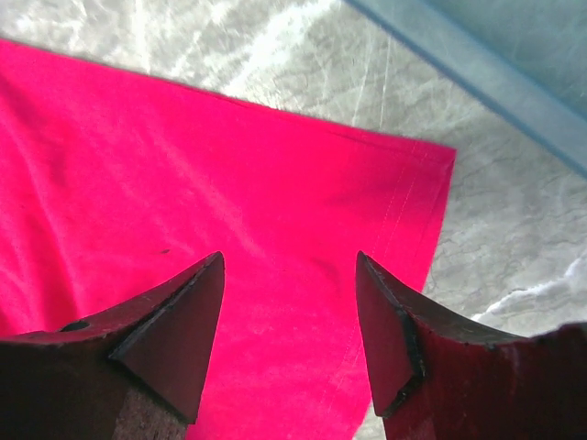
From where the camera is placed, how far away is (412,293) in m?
0.100

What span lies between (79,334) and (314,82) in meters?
0.147

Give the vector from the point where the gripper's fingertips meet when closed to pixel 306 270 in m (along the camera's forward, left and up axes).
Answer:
(0.054, -0.009, -0.011)

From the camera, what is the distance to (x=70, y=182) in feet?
0.666

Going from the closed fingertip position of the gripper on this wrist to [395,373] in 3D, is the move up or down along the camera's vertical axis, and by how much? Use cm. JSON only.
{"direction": "down", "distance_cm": 1.7}

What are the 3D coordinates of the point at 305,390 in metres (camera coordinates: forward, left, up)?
(0.230, -0.003, -0.110)

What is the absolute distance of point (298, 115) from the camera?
18.0 centimetres

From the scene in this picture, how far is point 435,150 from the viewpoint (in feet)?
0.572

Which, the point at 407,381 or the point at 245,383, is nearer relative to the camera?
the point at 407,381

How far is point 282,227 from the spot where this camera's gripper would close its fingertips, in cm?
5.0

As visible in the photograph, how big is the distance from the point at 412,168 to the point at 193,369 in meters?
0.132

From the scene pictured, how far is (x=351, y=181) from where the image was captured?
184 millimetres

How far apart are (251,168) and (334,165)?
4.3 cm

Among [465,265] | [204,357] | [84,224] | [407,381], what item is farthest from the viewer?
[84,224]

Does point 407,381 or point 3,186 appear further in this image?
point 3,186

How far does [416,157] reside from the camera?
0.176m

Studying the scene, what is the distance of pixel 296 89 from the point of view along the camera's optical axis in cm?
17.7

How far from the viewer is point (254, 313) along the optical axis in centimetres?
21.7

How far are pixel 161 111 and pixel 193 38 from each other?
0.040m

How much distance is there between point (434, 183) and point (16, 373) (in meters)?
0.172

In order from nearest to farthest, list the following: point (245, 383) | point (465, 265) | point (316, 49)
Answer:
point (316, 49) → point (465, 265) → point (245, 383)

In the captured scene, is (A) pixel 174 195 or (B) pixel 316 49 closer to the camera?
(B) pixel 316 49

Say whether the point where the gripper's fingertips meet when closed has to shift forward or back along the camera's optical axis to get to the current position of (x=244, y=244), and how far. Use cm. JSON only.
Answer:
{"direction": "forward", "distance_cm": 5.4}

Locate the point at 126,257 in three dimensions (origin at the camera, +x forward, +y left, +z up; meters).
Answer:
(0.214, 0.104, -0.023)

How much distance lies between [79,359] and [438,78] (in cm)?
17.1

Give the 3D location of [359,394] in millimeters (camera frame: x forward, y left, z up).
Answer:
(224, -37, -110)

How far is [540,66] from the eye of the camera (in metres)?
0.156
